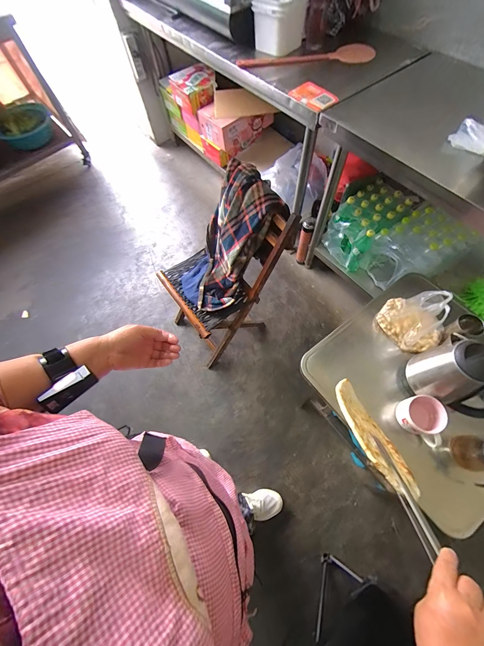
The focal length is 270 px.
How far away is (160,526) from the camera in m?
0.228

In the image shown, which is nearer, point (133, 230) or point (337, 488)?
point (337, 488)

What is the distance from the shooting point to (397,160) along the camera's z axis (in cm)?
120.2

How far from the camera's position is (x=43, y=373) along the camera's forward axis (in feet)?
1.219

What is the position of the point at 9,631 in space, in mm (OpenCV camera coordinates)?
(-118, 157, 136)

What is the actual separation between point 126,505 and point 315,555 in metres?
1.148

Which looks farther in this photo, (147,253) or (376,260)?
(147,253)

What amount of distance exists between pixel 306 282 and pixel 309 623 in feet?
4.666

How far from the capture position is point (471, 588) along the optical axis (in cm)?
30.8

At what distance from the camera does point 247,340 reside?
1.391 m

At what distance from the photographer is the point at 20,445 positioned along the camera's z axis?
0.206 meters

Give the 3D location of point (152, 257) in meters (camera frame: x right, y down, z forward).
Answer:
(-0.561, -0.408, 1.665)

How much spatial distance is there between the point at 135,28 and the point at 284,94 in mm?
1208

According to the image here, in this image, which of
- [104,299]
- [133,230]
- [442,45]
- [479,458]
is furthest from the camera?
[133,230]

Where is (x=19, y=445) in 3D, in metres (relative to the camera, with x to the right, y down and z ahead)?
(-0.172, 0.094, 0.206)

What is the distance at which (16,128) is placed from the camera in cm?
154.8

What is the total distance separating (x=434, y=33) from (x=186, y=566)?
1707 mm

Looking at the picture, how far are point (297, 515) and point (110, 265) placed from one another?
1635 millimetres

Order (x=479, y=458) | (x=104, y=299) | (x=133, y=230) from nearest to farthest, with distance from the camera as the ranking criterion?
(x=479, y=458) < (x=104, y=299) < (x=133, y=230)

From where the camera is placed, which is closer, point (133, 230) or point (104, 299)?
point (104, 299)

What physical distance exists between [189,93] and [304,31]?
80.1cm

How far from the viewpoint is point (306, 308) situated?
1.491 m

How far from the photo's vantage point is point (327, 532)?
3.437ft
